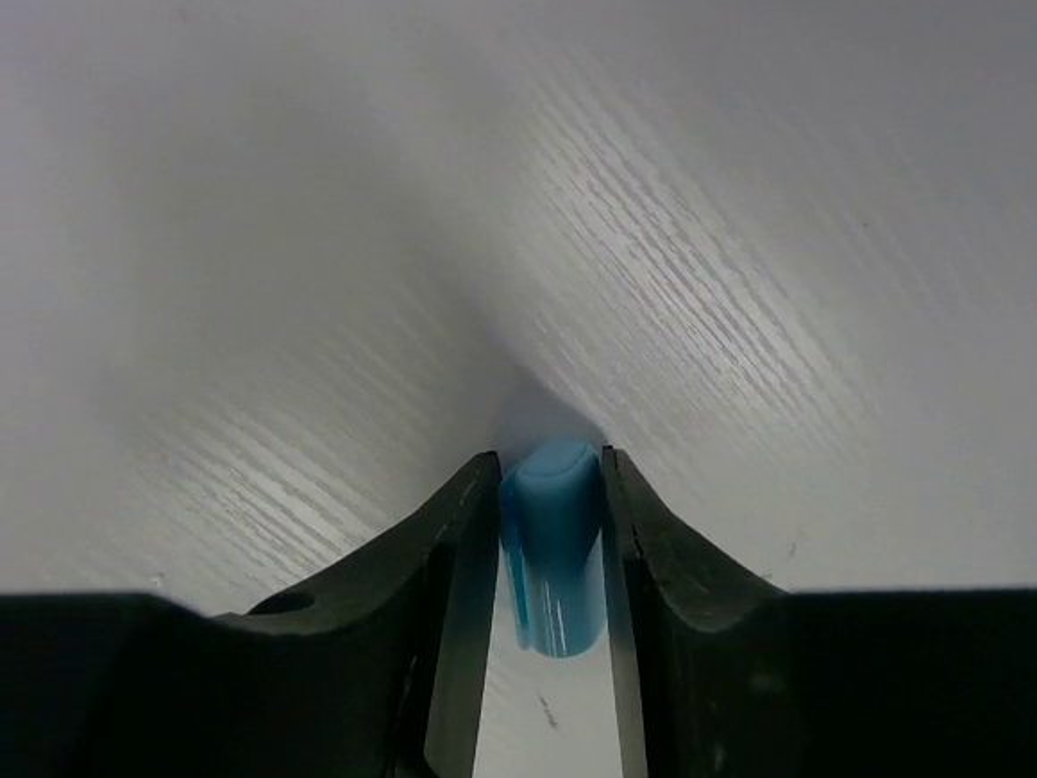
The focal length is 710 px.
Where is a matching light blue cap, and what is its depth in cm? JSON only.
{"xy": [555, 492], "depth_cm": 13.2}
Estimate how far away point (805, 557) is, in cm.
16.9
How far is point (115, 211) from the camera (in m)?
0.13
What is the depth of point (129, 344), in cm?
13.5
